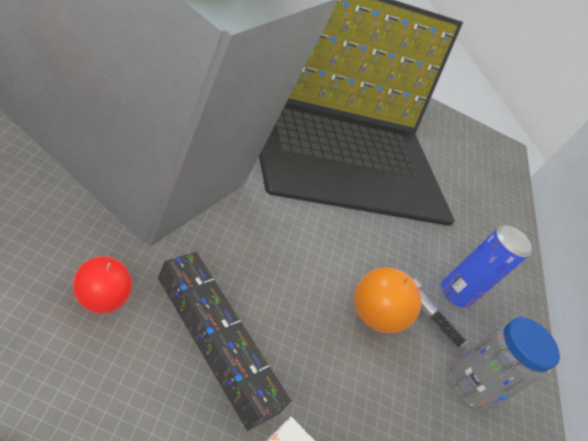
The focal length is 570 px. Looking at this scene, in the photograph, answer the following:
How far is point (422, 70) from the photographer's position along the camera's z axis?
1.066m

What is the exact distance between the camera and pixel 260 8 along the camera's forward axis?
1.823ft

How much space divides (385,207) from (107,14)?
1.734 ft

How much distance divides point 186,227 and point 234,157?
0.113 metres

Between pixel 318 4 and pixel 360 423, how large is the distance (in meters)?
0.463

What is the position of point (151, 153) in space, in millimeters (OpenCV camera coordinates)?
(-155, -73, 617)

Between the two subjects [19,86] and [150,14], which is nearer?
[150,14]

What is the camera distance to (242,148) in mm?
728

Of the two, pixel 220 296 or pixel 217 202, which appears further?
pixel 217 202

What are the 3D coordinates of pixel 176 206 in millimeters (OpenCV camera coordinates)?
(-140, -17, 675)

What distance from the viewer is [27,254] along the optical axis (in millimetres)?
618

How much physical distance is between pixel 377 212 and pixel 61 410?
1.860ft

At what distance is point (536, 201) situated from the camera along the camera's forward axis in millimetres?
1288

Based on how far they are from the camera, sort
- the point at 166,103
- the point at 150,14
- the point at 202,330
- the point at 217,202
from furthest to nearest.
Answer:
the point at 217,202, the point at 202,330, the point at 166,103, the point at 150,14

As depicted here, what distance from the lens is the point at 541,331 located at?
710 millimetres

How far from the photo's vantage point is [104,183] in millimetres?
687

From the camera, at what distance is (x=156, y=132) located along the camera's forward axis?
0.599m
